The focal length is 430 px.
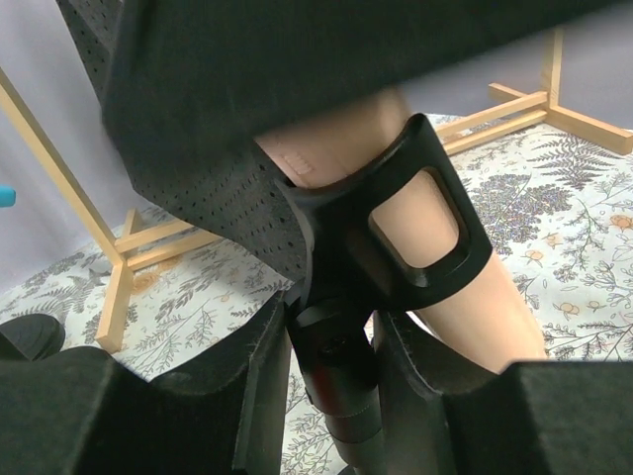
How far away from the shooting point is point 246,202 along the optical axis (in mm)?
366

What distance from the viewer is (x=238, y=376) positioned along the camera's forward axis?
7.4 centimetres

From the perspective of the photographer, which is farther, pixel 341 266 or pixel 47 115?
pixel 47 115

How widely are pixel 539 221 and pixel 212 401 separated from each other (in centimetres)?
43.3

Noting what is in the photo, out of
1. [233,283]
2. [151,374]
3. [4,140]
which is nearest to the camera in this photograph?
[151,374]

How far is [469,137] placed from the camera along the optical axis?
570mm

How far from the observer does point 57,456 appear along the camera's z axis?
0.100 feet

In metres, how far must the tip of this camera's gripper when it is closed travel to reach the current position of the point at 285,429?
0.195

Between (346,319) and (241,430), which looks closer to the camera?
(241,430)

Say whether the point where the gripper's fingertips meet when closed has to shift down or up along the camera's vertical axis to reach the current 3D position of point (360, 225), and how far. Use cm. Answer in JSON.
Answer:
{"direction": "up", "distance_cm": 2.3}

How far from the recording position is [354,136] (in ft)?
0.296

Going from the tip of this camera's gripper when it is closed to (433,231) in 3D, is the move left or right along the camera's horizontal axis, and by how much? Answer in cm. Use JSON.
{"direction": "right", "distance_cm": 2.2}

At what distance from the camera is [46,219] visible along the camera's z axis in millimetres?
613

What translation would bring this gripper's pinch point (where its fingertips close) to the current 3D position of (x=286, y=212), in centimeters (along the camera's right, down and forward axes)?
(-2.8, -3.8, 15.6)

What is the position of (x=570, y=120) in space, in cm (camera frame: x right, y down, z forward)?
(32.7, -15.1, 52.6)

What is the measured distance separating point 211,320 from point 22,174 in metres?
0.363

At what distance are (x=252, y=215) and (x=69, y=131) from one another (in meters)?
0.386

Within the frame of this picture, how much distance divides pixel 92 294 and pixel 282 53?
1.774 ft

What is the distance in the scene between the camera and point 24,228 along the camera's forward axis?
597 mm

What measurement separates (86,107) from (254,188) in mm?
409

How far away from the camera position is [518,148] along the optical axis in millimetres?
534

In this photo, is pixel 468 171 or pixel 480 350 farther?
pixel 468 171

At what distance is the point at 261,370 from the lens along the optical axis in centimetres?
8.0

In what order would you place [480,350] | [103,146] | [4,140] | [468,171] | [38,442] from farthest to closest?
[103,146] > [4,140] > [468,171] > [480,350] > [38,442]

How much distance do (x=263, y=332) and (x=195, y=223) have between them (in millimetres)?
420

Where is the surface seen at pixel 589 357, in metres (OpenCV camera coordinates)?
(0.191, 0.084, 0.282)

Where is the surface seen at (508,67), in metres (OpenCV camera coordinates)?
(0.301, -0.265, 0.646)
